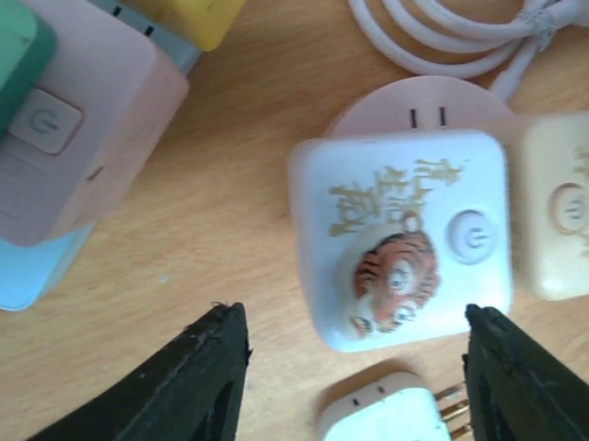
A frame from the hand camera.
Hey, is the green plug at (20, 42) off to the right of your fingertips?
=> no
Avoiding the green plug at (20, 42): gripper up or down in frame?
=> down
